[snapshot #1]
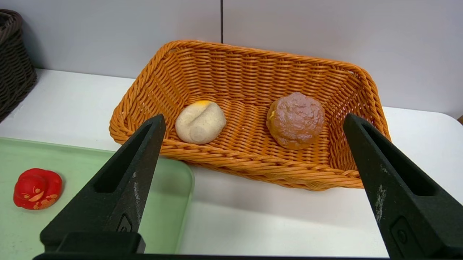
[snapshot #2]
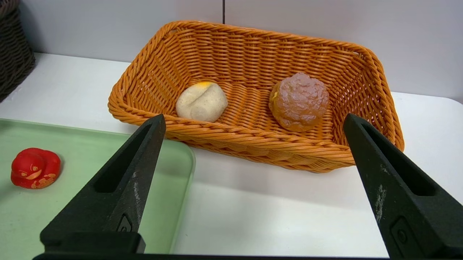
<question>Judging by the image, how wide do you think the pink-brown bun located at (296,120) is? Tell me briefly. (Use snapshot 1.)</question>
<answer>roughly 73mm</answer>
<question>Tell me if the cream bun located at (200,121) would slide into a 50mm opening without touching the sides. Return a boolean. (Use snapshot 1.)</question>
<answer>False</answer>
